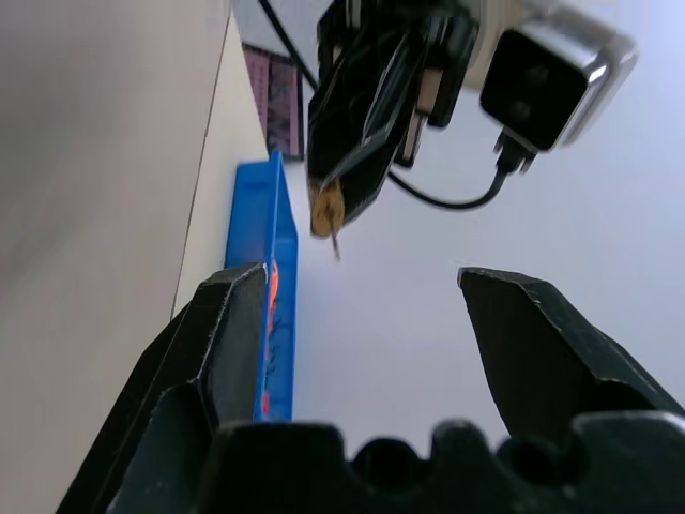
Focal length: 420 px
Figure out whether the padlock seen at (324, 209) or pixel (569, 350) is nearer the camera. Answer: pixel (569, 350)
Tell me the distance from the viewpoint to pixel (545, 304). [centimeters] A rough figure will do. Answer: 7
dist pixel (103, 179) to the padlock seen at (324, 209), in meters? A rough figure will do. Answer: 0.17
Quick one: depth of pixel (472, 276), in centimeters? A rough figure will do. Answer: 10
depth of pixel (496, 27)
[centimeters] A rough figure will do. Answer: 16
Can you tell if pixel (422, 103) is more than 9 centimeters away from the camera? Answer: Yes.
